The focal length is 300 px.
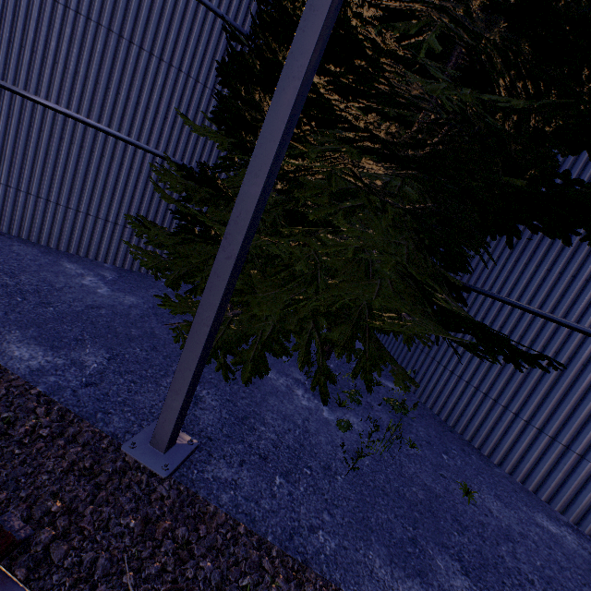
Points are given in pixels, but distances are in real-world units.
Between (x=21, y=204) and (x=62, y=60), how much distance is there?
2959 millimetres

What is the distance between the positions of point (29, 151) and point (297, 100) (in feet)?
22.4

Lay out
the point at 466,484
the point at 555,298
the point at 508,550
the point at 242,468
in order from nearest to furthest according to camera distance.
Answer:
the point at 242,468
the point at 508,550
the point at 466,484
the point at 555,298

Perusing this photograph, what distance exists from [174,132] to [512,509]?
30.3ft

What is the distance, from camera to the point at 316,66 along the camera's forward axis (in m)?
2.20

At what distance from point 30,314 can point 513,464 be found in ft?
26.5

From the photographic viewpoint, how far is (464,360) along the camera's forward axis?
6.24 meters

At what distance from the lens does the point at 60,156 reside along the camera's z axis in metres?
6.12

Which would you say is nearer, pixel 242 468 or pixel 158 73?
pixel 242 468

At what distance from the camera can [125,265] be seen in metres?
7.17

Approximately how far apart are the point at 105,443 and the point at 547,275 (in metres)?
7.09

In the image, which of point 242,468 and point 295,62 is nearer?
point 295,62

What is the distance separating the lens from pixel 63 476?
2221 mm

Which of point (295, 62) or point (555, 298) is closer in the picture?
point (295, 62)

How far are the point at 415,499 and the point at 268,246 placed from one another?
3.91 m

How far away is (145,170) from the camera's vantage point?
6648mm

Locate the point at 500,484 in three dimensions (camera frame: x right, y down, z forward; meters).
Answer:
(3.34, 3.08, 4.82)

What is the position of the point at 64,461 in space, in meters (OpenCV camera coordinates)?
(-1.83, 1.31, 2.34)

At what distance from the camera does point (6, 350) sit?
3.31 metres

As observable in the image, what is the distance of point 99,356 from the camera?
383 cm

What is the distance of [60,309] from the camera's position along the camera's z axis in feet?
14.7

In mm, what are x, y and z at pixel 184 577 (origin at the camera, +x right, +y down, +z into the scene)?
(-728, 1845, 1933)

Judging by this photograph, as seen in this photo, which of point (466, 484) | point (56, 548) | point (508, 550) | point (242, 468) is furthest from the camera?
point (466, 484)
